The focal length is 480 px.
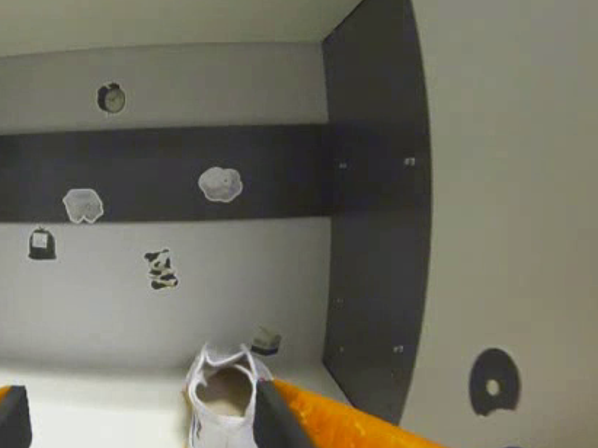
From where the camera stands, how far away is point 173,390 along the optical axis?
48.0 cm

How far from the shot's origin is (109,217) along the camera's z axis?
0.51 meters

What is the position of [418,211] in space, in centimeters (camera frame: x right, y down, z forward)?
(8.6, -0.8, 32.7)

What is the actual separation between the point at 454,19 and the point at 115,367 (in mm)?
540

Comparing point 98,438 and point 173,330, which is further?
point 173,330

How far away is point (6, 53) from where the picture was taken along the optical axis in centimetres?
42.5

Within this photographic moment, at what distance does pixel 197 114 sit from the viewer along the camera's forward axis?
1.717 feet

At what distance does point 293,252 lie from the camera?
562 millimetres

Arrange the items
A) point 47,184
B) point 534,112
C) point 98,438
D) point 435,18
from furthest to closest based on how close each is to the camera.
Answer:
point 47,184 → point 98,438 → point 435,18 → point 534,112

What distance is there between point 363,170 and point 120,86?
304 millimetres

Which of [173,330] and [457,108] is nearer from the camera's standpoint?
[457,108]

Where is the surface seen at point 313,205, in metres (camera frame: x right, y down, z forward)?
(0.018, -0.024, 0.561)

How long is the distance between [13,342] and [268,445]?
0.51 metres

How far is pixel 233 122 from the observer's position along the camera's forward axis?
1.748 feet

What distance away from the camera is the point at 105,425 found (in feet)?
1.25

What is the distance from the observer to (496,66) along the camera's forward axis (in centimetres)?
20.1

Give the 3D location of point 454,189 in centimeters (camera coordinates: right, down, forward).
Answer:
(9.0, -1.9, 25.7)

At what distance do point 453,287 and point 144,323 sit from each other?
0.40 m

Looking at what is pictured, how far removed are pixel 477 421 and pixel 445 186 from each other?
147mm

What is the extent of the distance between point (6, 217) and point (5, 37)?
250mm

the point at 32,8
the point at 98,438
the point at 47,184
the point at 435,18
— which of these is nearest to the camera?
the point at 435,18

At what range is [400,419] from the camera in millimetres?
305
